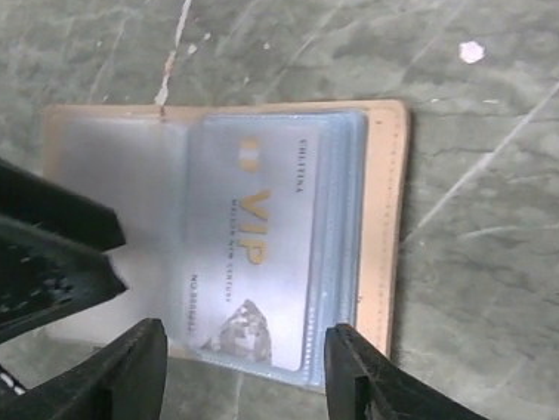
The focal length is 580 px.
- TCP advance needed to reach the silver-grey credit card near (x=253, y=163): 0.080 m
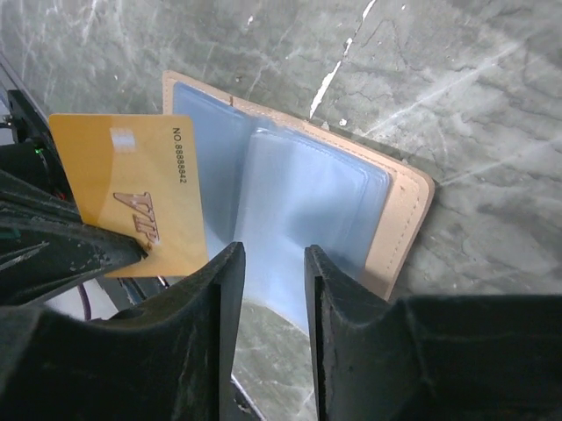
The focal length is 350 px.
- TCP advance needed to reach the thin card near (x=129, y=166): 0.020 m
